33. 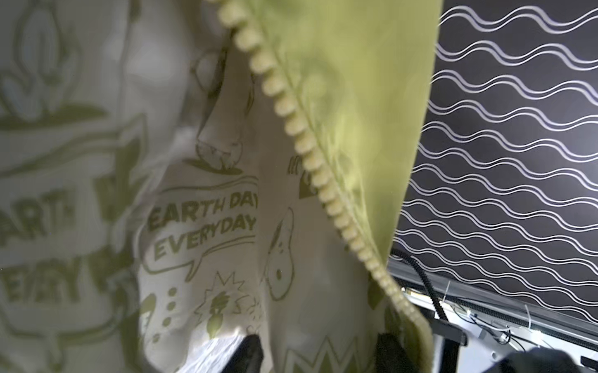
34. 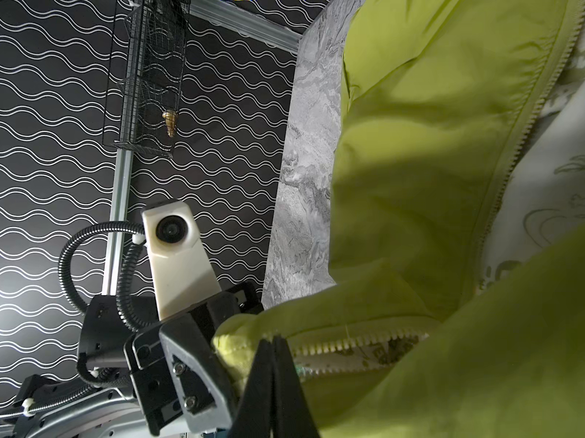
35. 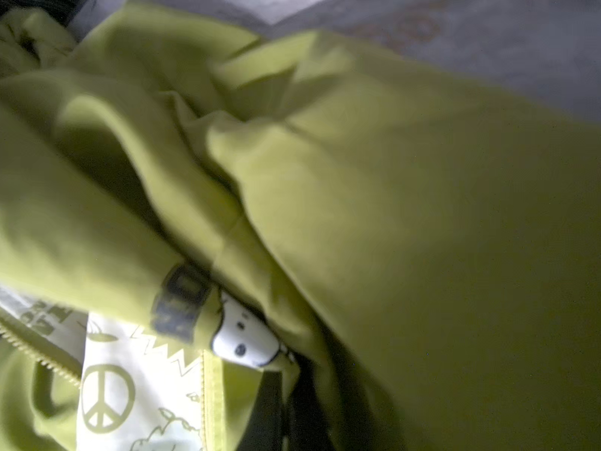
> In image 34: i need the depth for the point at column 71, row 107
512 mm from the camera.
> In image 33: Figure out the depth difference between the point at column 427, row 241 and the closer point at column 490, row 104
It's 174 mm deeper.
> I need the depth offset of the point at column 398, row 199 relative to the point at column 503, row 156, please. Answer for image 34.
The point at column 398, row 199 sits 58 mm further back.
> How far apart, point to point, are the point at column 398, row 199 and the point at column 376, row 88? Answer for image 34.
My estimate is 131 mm.
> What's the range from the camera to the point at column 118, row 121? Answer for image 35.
The camera is 76 mm from the point at column 118, row 121.
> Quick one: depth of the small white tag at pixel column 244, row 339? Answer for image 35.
I'd say 79 mm.
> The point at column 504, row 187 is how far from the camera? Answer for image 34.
It's 196 mm away.
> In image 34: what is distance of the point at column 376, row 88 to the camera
About 291 mm.
